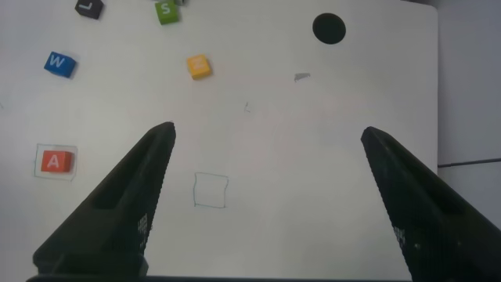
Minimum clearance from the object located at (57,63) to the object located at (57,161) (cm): 11.3 cm
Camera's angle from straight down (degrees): 11 deg
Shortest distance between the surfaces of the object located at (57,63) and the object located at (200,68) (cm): 16.7 cm
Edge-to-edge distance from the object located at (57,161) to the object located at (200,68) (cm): 20.8 cm
